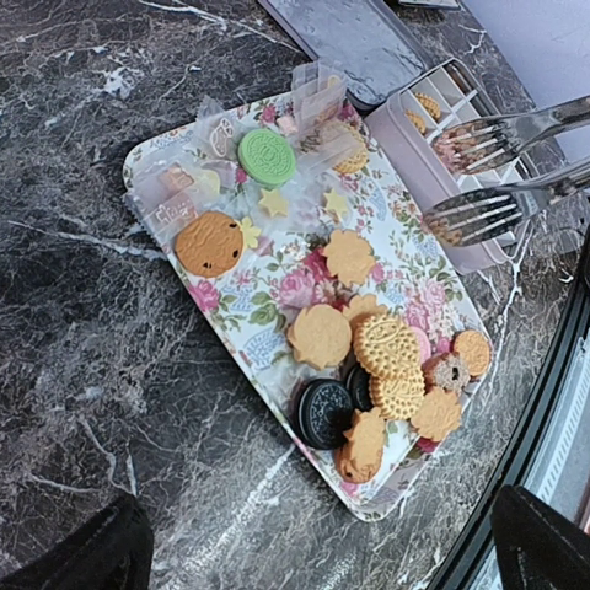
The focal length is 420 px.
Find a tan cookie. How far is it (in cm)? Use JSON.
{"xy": [208, 246], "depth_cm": 24.7}
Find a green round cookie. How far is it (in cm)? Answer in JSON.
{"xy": [266, 154], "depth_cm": 28.6}
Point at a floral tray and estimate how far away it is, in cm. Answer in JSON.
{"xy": [252, 301], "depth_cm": 26.4}
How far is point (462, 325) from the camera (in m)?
0.374
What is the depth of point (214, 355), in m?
0.247
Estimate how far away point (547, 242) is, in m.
0.534
